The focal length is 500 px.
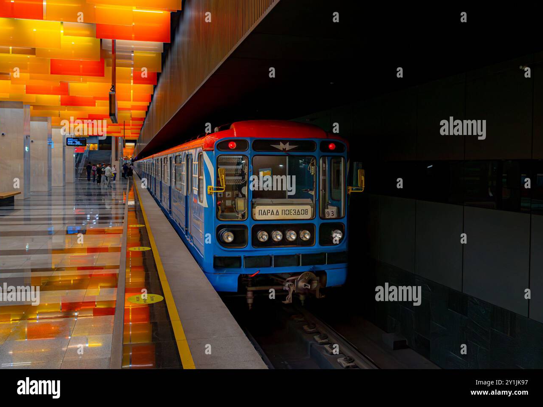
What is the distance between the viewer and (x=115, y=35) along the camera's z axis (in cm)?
1196

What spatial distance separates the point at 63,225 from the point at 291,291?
32.5 ft

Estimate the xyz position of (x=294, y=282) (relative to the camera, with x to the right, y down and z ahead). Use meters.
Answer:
(0.36, 1.24, 7.82)

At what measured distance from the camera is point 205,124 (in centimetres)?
1683

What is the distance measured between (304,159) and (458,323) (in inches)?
134

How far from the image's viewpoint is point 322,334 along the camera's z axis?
24.1 feet

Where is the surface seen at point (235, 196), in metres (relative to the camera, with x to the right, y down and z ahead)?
(-0.56, -0.11, 7.85)

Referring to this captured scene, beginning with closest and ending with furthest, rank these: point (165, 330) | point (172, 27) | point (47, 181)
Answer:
point (165, 330)
point (172, 27)
point (47, 181)

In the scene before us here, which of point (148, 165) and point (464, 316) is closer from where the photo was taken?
point (464, 316)

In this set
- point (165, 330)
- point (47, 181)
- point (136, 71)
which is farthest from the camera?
point (47, 181)

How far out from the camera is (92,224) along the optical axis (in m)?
15.4

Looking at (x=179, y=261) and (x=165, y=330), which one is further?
(x=179, y=261)

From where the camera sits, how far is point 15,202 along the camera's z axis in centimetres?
2315

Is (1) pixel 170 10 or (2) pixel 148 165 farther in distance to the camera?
(2) pixel 148 165

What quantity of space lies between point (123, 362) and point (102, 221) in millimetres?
12431

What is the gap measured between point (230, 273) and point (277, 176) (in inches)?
66.9

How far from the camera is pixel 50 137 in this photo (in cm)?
3460

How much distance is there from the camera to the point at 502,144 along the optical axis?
6.71 m

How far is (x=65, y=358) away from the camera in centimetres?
503

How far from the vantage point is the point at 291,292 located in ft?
25.3

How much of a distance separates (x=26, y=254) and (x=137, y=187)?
28.1 metres

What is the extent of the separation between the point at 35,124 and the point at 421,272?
2873cm

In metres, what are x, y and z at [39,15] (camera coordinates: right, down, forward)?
(-5.07, -4.11, 10.91)
